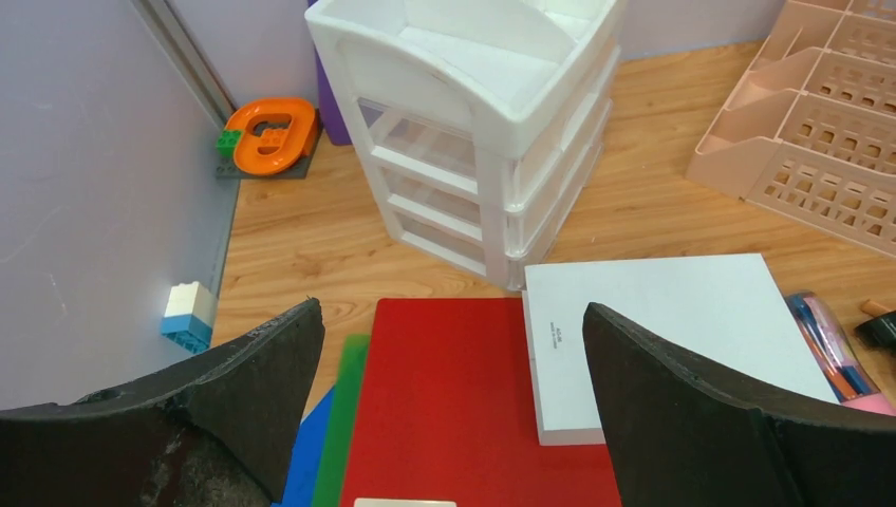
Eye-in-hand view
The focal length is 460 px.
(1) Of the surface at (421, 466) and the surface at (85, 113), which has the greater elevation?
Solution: surface at (85, 113)
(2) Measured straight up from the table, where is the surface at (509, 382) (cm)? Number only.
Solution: 1.9
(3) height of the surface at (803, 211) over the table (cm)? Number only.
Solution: 1.6
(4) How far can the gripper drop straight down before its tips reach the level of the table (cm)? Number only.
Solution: 29.1
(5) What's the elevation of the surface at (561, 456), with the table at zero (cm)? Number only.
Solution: 2.5
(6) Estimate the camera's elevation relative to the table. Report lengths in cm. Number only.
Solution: 42.5
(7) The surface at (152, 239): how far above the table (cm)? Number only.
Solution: 6.3
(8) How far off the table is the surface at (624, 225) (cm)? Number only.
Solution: 0.0
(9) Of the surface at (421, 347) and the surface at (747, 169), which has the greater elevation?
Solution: surface at (747, 169)
